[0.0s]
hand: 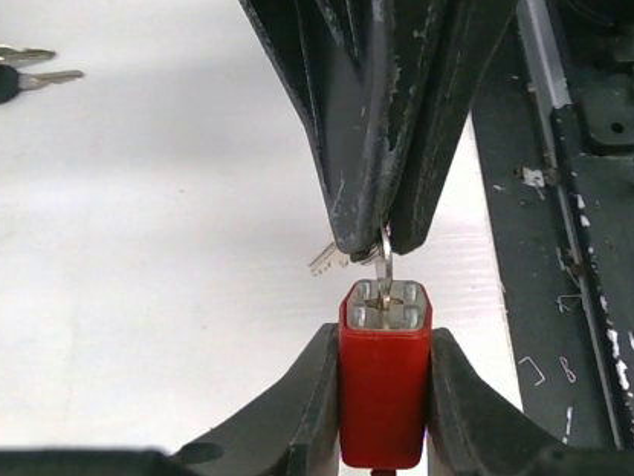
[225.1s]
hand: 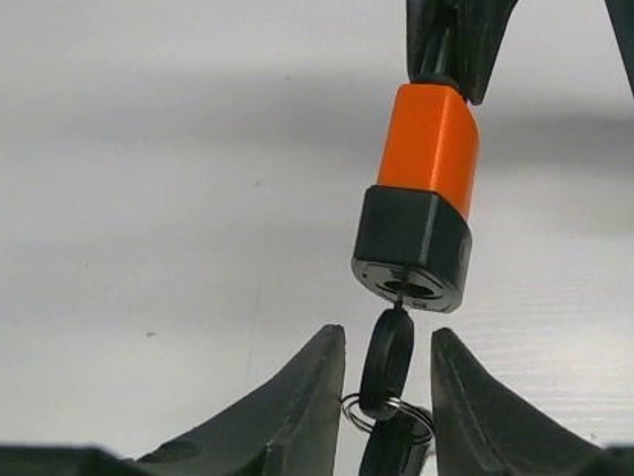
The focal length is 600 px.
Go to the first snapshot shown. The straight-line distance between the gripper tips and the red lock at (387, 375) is 0.035 metres.
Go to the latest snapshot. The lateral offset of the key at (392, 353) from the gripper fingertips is 0.002 metres right.
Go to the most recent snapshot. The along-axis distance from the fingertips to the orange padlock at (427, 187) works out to 0.007 metres.
